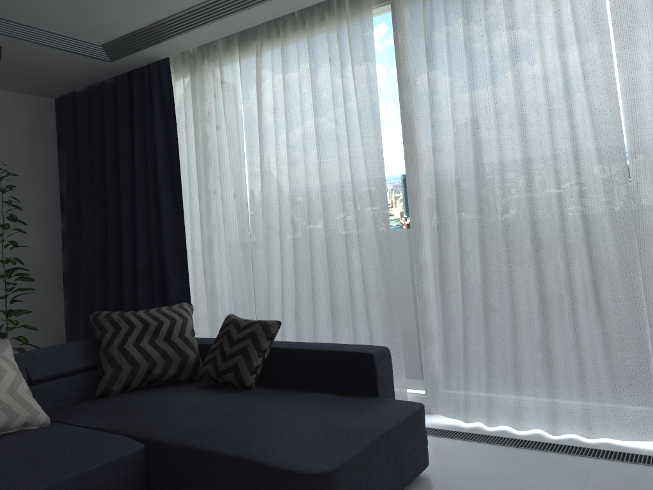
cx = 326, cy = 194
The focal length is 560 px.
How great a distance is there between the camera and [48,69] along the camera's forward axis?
442 cm

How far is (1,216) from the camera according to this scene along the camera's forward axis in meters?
4.72

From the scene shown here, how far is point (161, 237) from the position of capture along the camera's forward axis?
4463 mm

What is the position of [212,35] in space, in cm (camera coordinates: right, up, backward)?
(-80, 113, -398)

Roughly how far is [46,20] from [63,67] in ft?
3.09

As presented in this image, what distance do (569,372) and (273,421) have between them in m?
1.49

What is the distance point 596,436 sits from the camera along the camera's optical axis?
8.79 ft

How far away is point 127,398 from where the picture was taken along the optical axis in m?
2.85

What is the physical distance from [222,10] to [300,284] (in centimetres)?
183

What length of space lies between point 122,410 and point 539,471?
6.25 feet

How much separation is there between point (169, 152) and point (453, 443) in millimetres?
2911

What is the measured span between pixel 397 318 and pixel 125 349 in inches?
60.6

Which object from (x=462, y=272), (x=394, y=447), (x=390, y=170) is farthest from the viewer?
(x=390, y=170)

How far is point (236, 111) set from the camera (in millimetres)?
4076

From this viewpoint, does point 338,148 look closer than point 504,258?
No

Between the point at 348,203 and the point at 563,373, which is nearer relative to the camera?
the point at 563,373

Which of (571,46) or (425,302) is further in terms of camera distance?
(425,302)

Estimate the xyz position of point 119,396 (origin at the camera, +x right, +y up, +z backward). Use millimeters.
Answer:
(-1077, -1050, -2932)

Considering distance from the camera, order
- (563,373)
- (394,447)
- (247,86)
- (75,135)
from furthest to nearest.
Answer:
(75,135) → (247,86) → (563,373) → (394,447)

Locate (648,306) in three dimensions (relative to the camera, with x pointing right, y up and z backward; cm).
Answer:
(147, -51, -258)

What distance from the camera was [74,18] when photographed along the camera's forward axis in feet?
11.6

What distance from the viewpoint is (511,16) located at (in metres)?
2.91

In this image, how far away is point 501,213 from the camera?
2.96 meters
